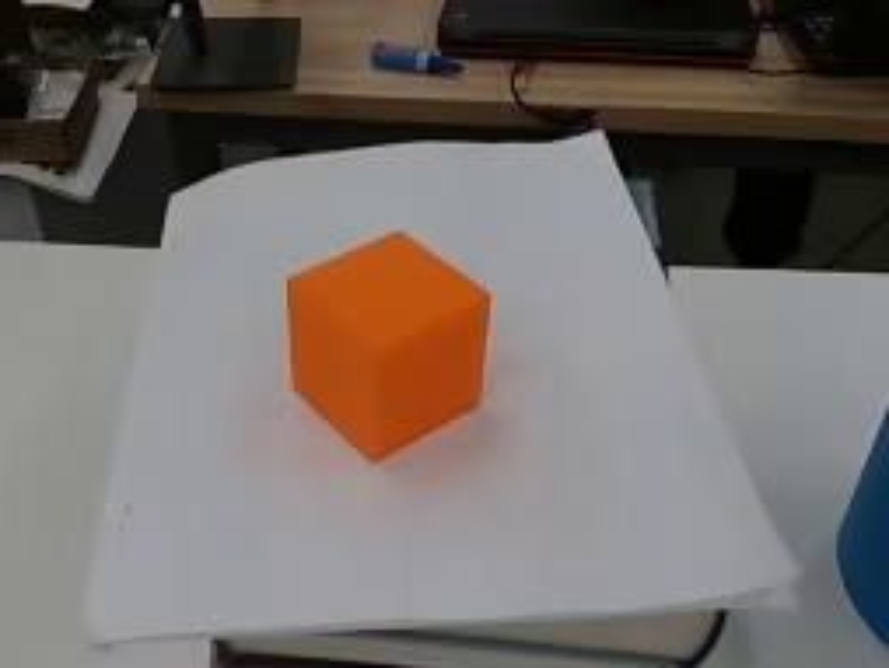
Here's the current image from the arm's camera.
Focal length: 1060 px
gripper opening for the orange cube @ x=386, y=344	7.8 cm.
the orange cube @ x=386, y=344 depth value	33.7 cm.
